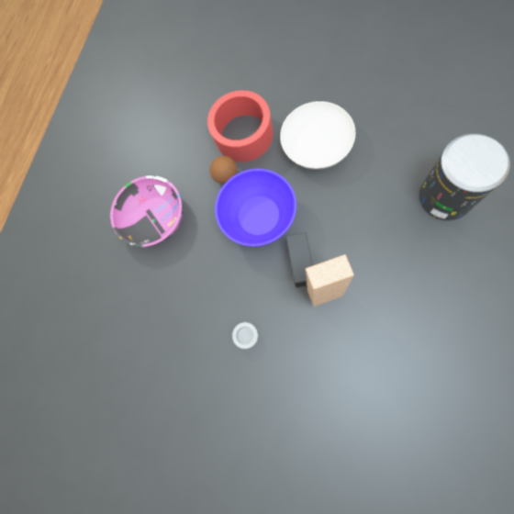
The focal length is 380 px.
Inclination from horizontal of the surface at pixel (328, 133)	0°
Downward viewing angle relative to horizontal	74°
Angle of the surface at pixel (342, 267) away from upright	90°
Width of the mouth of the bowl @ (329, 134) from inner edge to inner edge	11 centimeters
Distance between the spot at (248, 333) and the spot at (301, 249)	14 centimeters
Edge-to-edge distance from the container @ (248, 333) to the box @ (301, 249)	8 centimeters
